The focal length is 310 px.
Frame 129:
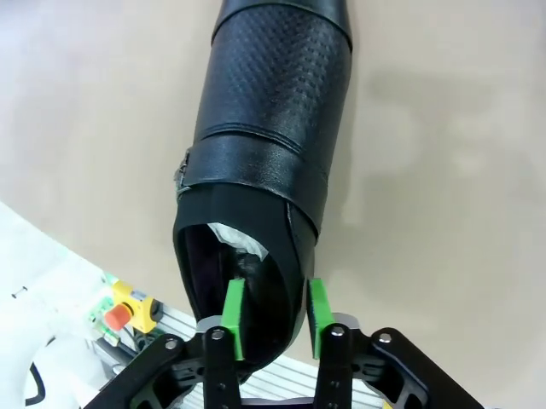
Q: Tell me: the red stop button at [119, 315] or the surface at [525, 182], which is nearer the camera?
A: the surface at [525, 182]
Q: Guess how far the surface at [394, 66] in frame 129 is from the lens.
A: 16.5 centimetres
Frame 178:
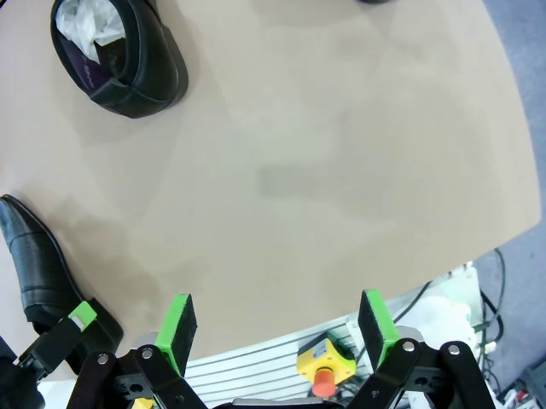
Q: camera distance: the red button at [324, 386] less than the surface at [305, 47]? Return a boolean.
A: false
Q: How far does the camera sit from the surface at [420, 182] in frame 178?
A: 27.8 centimetres
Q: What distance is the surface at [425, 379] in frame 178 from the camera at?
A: 8.6 centimetres
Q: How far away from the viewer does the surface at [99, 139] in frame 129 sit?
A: 26.2 centimetres
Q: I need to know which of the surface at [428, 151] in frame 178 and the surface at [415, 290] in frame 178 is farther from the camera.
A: the surface at [415, 290] in frame 178
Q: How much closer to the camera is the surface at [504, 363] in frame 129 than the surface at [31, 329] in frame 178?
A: 23.2 centimetres
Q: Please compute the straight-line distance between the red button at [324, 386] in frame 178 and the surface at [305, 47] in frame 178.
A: 46.5 centimetres
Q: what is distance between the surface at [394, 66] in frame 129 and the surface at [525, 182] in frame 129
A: 11.6 centimetres
